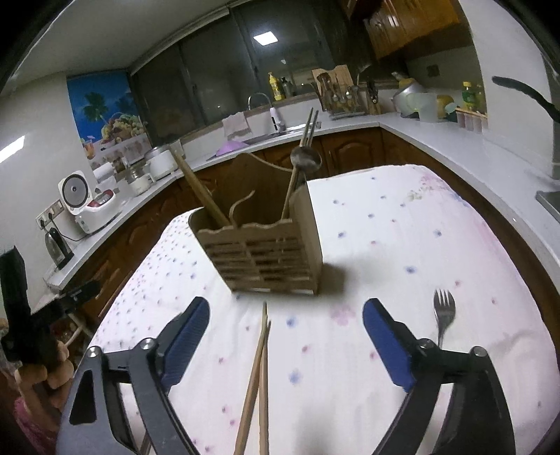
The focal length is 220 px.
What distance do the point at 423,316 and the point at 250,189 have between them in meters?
0.27

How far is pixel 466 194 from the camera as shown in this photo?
1.136 ft

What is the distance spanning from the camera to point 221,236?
25.9 cm

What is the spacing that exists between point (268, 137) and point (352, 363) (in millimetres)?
1623

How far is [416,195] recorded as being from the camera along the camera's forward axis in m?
0.39

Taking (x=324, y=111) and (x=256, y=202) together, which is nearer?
(x=256, y=202)

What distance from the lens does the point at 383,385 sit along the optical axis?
0.16 m

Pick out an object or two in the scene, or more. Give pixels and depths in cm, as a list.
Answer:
- wooden holder (265, 245): 25.0 cm

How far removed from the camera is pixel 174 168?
1.66m

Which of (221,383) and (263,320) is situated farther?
(263,320)

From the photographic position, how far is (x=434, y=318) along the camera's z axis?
0.19 metres

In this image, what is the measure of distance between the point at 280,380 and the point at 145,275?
43.3cm

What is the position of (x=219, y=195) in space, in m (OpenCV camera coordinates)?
(-0.094, -0.066, 0.299)

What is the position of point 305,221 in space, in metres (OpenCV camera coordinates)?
(0.024, -0.021, 0.243)

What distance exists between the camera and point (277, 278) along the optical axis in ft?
0.94

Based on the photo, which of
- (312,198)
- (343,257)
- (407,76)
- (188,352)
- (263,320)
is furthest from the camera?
(407,76)

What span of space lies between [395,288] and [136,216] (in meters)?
1.34

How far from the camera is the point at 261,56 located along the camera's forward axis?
138.6 cm
